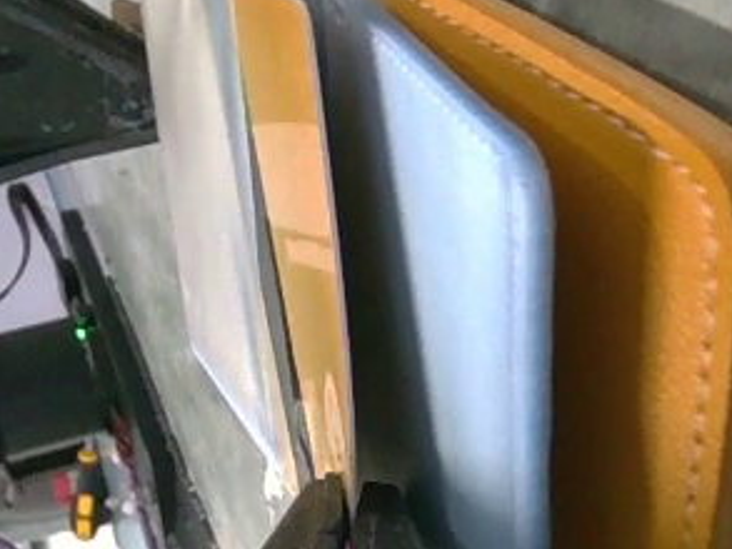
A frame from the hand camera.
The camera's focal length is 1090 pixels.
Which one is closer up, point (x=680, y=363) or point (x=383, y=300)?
point (x=680, y=363)
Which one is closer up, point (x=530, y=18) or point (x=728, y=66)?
point (x=728, y=66)
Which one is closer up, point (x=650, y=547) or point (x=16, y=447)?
point (x=650, y=547)
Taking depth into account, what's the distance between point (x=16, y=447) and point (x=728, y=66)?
490 millimeters
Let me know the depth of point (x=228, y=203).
168 millimeters
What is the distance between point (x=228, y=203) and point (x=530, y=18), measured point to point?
78 millimeters
